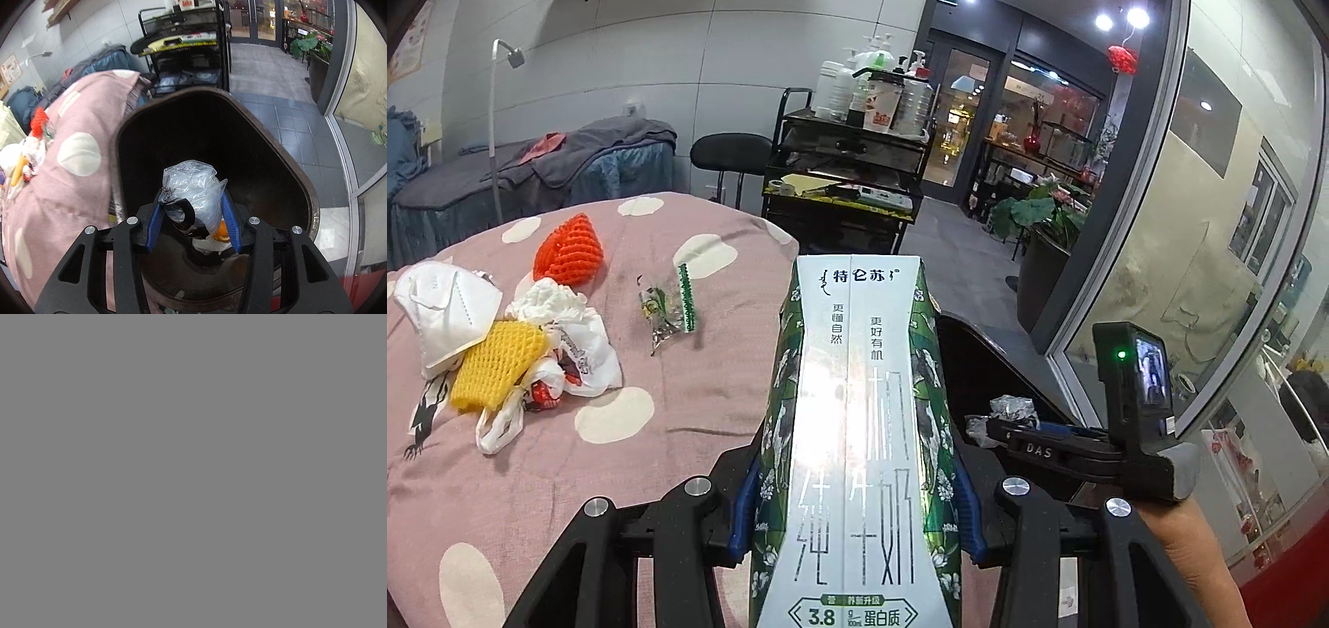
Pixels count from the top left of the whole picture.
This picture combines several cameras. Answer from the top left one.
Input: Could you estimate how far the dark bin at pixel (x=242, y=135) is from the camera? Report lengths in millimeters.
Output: around 230 millimeters
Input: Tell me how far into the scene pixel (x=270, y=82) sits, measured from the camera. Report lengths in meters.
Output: around 1.614 meters
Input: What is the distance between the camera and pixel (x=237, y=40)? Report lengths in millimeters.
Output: around 2911 millimeters
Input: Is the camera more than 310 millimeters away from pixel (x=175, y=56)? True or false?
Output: true
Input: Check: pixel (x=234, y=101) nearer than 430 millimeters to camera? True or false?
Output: true
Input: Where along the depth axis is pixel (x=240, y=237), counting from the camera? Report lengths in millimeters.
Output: around 66 millimeters
